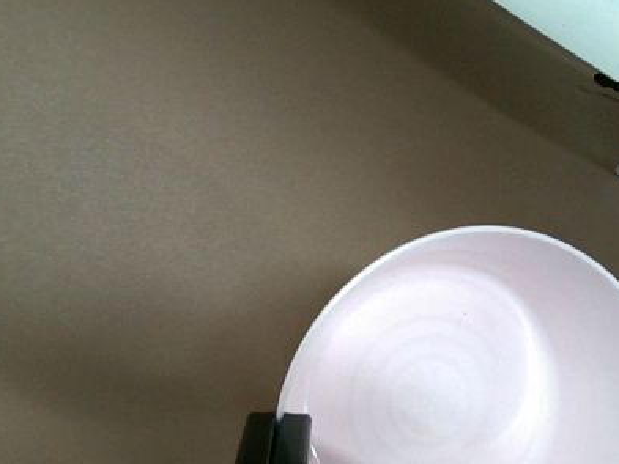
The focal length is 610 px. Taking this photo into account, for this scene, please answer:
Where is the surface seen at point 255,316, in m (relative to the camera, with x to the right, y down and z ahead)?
(-0.025, 0.039, 0.282)

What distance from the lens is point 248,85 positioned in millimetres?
287

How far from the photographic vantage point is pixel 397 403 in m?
0.205

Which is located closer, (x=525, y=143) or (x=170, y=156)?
(x=170, y=156)

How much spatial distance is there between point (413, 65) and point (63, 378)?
0.724 feet

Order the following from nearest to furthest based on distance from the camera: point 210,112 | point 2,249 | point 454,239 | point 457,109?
point 454,239, point 2,249, point 210,112, point 457,109

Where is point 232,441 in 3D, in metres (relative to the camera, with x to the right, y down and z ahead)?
(-0.035, 0.094, 0.276)

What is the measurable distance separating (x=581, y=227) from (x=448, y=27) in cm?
12.9

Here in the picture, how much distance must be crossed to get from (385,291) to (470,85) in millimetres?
161

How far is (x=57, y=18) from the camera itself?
0.267m

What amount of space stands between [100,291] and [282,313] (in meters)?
0.082

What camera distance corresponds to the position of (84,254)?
26.5cm

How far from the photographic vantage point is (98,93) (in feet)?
0.886

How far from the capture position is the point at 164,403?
27.0 centimetres

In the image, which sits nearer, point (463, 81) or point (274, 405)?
point (274, 405)

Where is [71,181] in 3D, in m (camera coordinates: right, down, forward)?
(-0.103, -0.022, 0.265)

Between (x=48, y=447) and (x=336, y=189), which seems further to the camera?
(x=336, y=189)

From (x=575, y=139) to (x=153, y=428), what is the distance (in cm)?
26.0

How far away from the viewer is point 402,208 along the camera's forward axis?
30.2 cm

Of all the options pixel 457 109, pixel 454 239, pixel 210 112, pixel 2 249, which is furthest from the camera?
pixel 457 109

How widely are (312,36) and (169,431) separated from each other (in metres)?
0.196

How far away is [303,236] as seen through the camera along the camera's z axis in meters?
0.289

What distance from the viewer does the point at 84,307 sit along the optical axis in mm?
264
